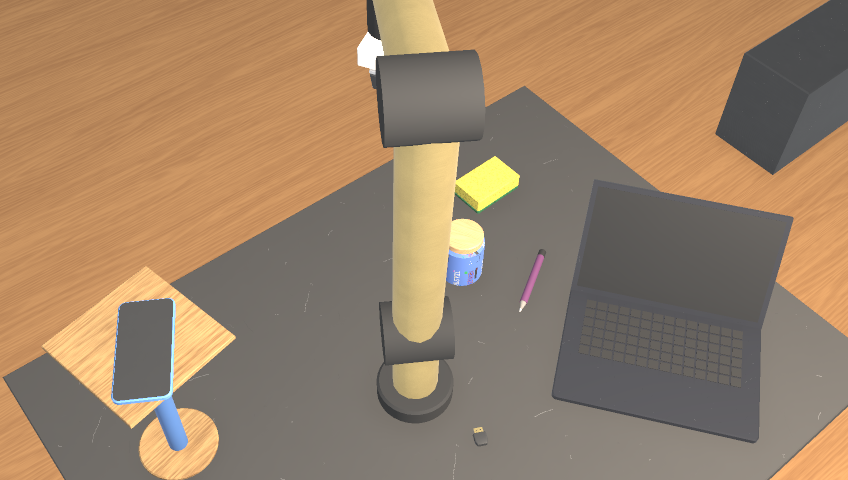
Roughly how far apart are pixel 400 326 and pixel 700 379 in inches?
21.04

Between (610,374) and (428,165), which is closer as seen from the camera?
(428,165)

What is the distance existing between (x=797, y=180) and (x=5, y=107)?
8.378ft

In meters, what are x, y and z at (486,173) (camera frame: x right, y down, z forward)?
(0.118, -0.125, 1.762)

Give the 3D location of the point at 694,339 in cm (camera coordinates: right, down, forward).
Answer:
(45.2, 16.6, 156.2)

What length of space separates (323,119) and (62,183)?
32.70 inches

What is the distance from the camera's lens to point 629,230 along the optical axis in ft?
5.150

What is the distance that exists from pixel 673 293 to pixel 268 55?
205.8 cm

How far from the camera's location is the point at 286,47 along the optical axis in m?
3.281

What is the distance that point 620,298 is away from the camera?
5.281 ft

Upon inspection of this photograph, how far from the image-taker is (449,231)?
1138 mm

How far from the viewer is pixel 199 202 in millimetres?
2817

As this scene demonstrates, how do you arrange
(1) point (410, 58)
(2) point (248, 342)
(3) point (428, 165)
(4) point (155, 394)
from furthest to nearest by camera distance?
(2) point (248, 342), (4) point (155, 394), (3) point (428, 165), (1) point (410, 58)

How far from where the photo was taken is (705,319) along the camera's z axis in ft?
5.209

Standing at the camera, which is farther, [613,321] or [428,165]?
[613,321]

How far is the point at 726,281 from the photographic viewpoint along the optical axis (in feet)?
5.132

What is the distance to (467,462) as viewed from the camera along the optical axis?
1426 mm
